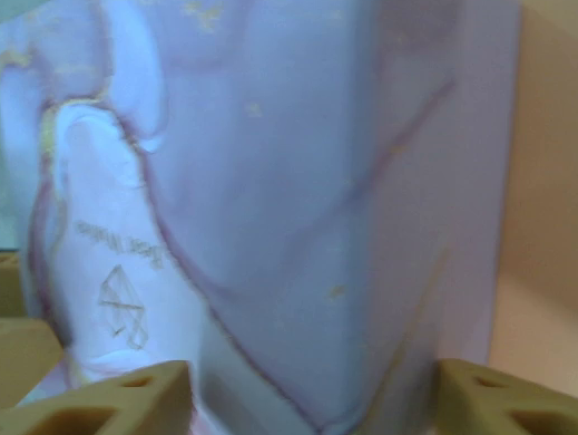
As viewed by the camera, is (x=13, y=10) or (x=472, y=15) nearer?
(x=472, y=15)

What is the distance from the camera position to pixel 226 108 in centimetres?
8.5

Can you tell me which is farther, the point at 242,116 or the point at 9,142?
the point at 9,142

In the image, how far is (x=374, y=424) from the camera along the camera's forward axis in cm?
8.0

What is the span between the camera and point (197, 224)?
0.10m

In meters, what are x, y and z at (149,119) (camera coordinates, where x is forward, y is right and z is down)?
(0.102, -0.032, -0.022)

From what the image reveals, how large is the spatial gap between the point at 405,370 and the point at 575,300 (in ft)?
0.17

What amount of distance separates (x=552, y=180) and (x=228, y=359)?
87 mm

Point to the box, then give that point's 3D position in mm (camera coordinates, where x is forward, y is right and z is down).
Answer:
(292, 203), at (78, 1, -2)

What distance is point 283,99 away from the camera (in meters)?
0.08

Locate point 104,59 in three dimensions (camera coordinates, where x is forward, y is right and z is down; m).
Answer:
(0.109, -0.045, -0.038)

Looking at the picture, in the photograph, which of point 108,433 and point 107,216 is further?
point 107,216

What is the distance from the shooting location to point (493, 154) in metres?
0.10

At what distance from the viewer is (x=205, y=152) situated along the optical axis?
0.09 m

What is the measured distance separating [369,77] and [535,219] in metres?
0.07

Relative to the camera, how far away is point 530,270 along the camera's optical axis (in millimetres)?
109

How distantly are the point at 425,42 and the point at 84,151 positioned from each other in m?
0.09

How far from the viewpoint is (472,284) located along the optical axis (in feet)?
0.34
